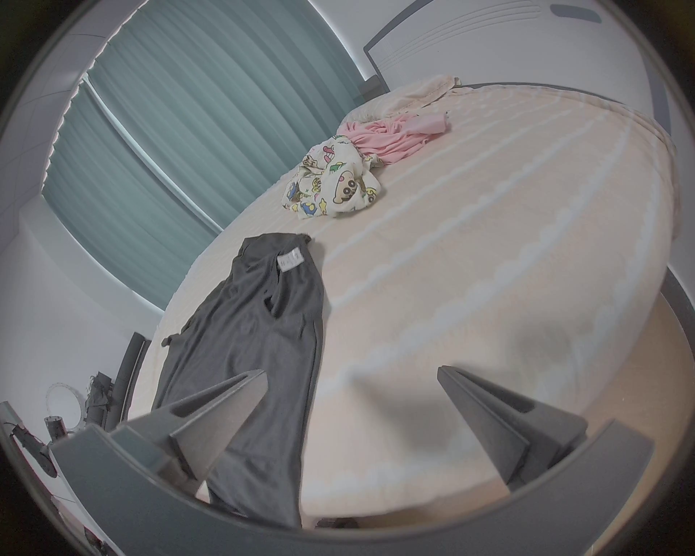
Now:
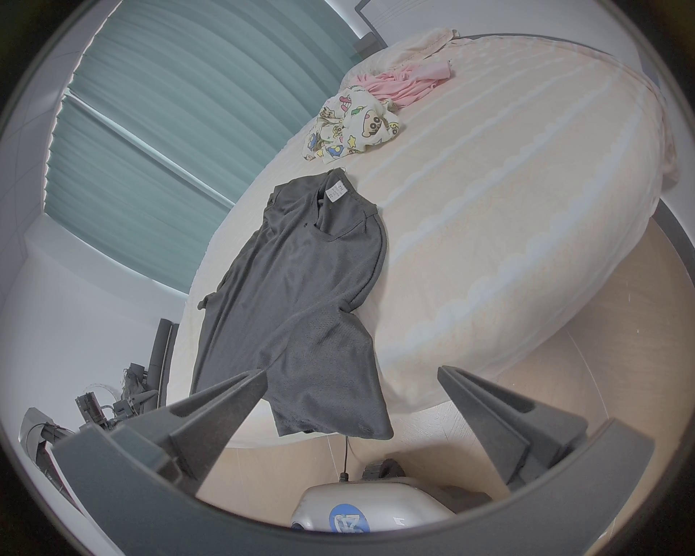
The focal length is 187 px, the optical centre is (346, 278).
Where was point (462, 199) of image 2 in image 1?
[427, 325]
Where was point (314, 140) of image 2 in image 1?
[294, 190]
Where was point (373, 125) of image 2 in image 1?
[346, 190]
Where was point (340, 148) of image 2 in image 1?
[314, 207]
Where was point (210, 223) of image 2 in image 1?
[195, 245]
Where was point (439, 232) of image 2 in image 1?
[389, 369]
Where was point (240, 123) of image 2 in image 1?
[238, 150]
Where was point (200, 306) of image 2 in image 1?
[164, 343]
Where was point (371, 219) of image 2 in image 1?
[319, 323]
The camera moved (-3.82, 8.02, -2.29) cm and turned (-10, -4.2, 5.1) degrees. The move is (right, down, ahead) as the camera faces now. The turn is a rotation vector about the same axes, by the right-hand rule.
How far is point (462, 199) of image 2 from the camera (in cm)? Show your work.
In image 1: (427, 325)
Lens distortion: too large to triangulate
Estimated depth ~ 15.2 cm
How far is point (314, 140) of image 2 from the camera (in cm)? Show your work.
In image 1: (294, 190)
Lens distortion: too large to triangulate
Estimated depth ~ 41.8 cm
